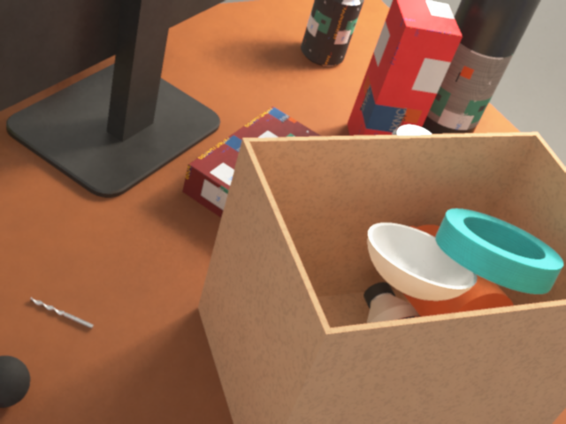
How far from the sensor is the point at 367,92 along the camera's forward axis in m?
1.025

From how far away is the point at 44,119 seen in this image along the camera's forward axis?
0.941 metres

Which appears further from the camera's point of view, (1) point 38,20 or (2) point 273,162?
(1) point 38,20

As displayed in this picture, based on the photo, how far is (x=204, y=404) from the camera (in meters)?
0.731

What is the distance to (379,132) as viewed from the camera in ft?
3.343

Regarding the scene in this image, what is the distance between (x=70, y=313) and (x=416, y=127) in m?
0.413

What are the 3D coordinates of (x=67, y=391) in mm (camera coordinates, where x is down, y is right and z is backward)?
(157, -188, -707)

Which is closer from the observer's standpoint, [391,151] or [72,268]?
[391,151]

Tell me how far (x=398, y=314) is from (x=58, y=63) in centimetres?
41.6

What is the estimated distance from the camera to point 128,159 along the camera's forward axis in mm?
926

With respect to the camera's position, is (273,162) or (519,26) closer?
(273,162)

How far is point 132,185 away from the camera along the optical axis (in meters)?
0.901

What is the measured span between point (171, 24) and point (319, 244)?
33.8 cm

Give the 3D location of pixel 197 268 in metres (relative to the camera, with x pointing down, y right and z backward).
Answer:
(0.059, -0.089, -0.846)

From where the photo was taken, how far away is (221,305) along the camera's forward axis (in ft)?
2.419

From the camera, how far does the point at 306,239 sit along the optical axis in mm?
777

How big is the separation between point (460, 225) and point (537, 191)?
0.422 ft
